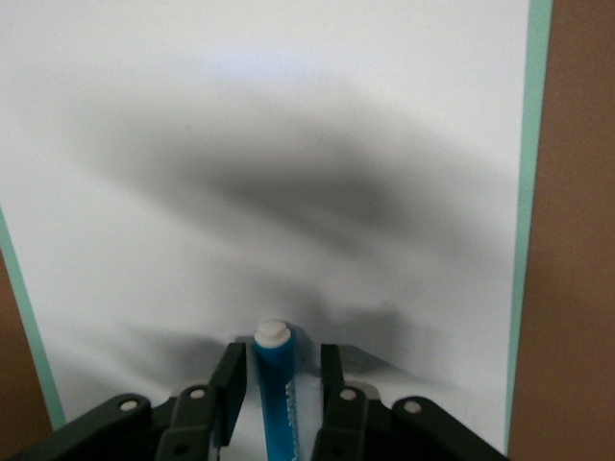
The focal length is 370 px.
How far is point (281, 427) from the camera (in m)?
0.16
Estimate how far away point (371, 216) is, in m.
0.15
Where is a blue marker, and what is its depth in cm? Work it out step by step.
Position in the image: (278, 384)
Endpoints: (260, 392), (294, 389)
Size in the image = √((294 - 260)² + (392 - 389)²) = 34 px
True size ≈ 1.4 cm
Distance = focal length × true size / size in the image = 370 × 1.4 / 34 = 15.2 cm
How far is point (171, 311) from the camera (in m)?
0.16
